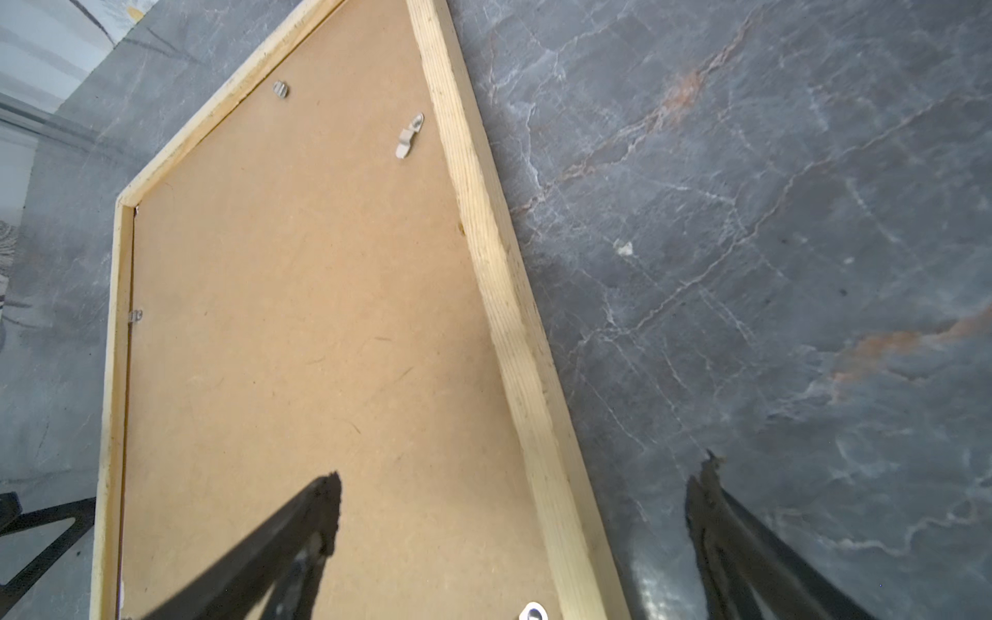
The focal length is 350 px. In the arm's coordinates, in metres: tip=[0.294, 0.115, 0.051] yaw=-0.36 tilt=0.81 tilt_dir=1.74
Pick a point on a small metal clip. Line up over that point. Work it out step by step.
Small metal clip: at (411, 130)
Where the gripper would land: (540, 475)
Error right in the picture ≈ -0.063 m
Error up in the picture ≈ 0.141 m
Picture right, in the arm's axes = (cos(yaw), sin(yaw)) = (cos(-0.36), sin(-0.36)) = (0.936, -0.352)
Picture up, in the arm's axes = (-sin(yaw), cos(yaw)) = (0.352, 0.936)
Move = error right * picture right + error up * picture up = -0.063 * (0.936, -0.352) + 0.141 * (0.352, 0.936) = (-0.009, 0.154) m
Goal = tip + move = (0.294, 0.115) + (-0.009, 0.154) = (0.285, 0.269) m
Length of the move = sqrt((-0.009)^2 + 0.154^2) = 0.154 m
Already lined up (within 0.02 m)? 0.154 >= 0.02, so no
